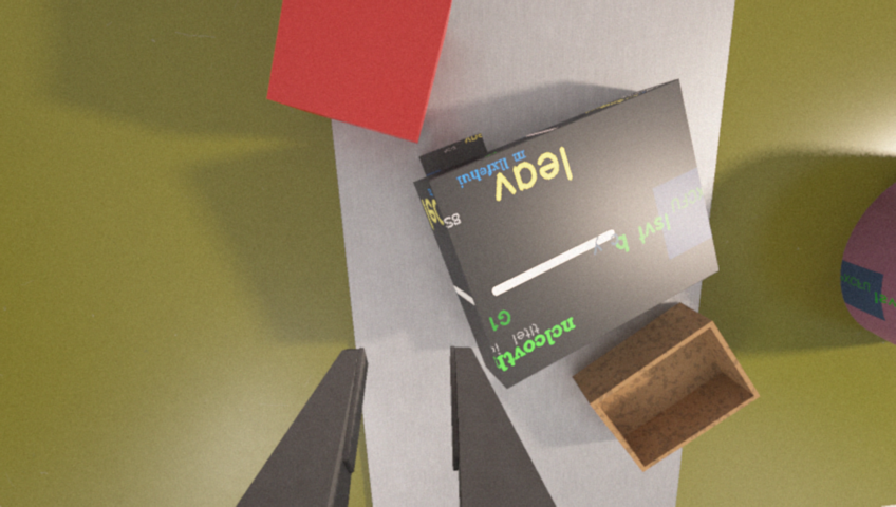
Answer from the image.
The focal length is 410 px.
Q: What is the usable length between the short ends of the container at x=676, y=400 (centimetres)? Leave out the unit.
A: 7.4
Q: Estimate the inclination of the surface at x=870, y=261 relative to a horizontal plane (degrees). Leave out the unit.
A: 85
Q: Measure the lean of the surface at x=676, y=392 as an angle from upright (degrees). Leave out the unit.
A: 90
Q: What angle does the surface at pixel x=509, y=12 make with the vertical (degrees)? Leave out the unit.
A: 90
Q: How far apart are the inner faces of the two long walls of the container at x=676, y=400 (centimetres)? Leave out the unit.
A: 5.4
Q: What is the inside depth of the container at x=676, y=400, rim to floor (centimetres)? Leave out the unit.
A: 2.6
